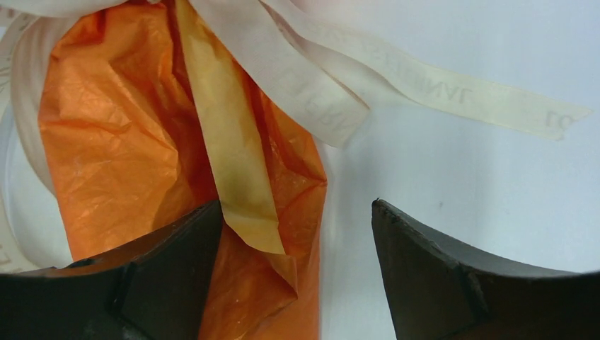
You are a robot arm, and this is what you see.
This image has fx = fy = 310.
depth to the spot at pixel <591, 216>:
6.8 inches.
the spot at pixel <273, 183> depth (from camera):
6.0 inches.
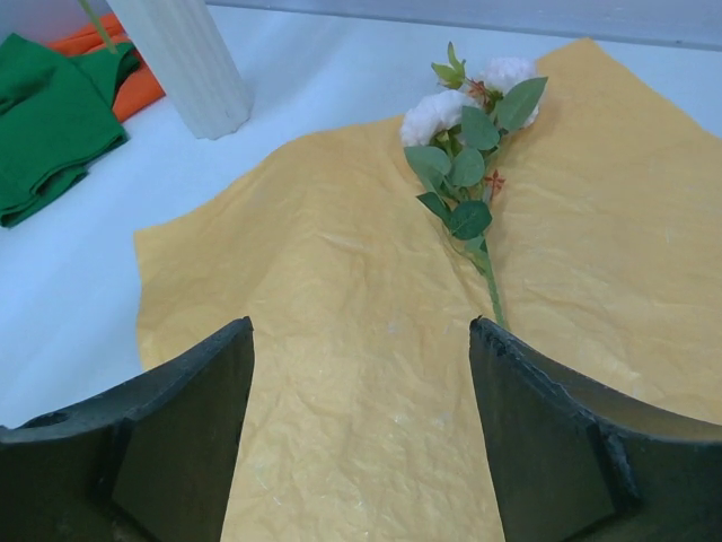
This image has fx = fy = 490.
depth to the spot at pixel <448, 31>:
22.8 inches.
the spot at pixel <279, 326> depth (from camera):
15.3 inches.
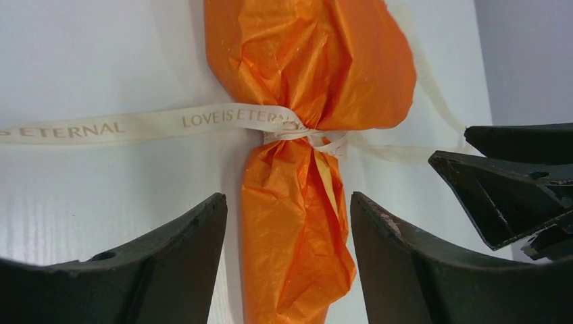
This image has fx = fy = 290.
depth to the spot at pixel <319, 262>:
10.6 inches.
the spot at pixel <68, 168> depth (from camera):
8.3 inches.
